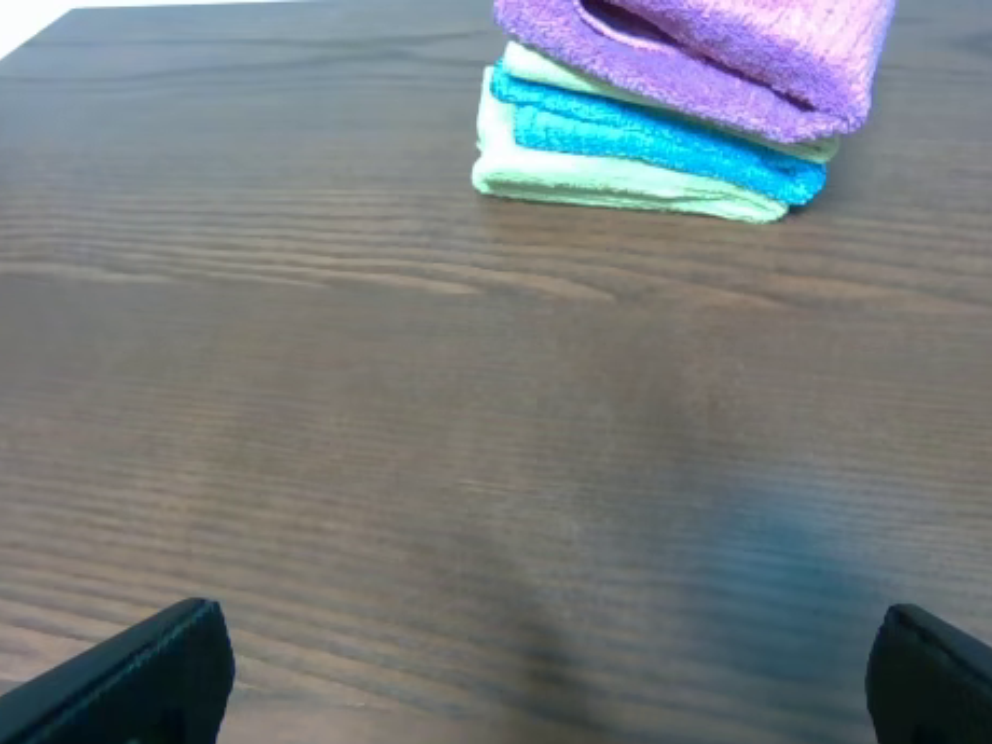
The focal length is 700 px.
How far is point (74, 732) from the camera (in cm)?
6.6
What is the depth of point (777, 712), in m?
0.197
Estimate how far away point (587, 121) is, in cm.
31.7
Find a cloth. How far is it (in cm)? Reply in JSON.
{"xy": [568, 121], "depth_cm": 31.9}
